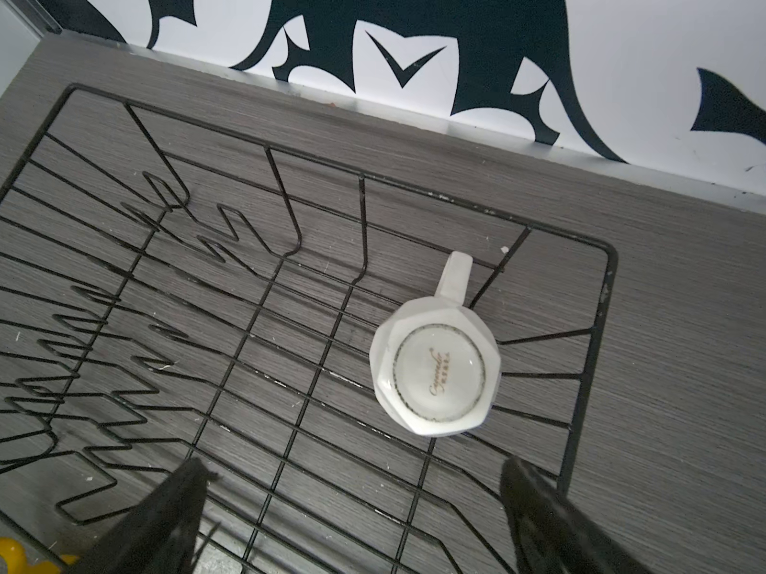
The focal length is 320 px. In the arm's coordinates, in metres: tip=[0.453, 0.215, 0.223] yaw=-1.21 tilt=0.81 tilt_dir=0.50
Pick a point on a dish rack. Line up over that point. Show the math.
Dish rack: at (166, 292)
Going straight down, the gripper lands at: (386, 430)
Offset right in the image ≈ -0.231 m
Offset up in the image ≈ 0.131 m
Image right, in the arm's axes = (cos(yaw), sin(yaw)) = (cos(-1.21), sin(-1.21)) = (0.353, -0.936)
Image up, in the arm's axes = (-sin(yaw), cos(yaw)) = (0.936, 0.353)
Move = offset right * image right + offset up * image up = -0.231 * (0.353, -0.936) + 0.131 * (0.936, 0.353) = (0.041, 0.262) m
Target = tip + move = (0.453, 0.215) + (0.041, 0.262) = (0.494, 0.477) m
Length of the move = sqrt(0.041^2 + 0.262^2) = 0.265 m
Already lined up (within 0.02 m)? 0.265 >= 0.02, so no
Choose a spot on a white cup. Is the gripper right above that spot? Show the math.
White cup: at (434, 355)
Going straight down, the gripper lands at: (386, 430)
Offset right in the image ≈ 0.034 m
Offset up in the image ≈ 0.041 m
Image right, in the arm's axes = (cos(yaw), sin(yaw)) = (cos(-1.21), sin(-1.21)) = (0.353, -0.936)
Image up, in the arm's axes = (-sin(yaw), cos(yaw)) = (0.936, 0.353)
Move = offset right * image right + offset up * image up = 0.034 * (0.353, -0.936) + 0.041 * (0.936, 0.353) = (0.050, -0.017) m
Target = tip + move = (0.453, 0.215) + (0.050, -0.017) = (0.503, 0.198) m
Length of the move = sqrt(0.050^2 + (-0.017)^2) = 0.053 m
Lined up (within 0.02 m)? 0.053 >= 0.02, so no
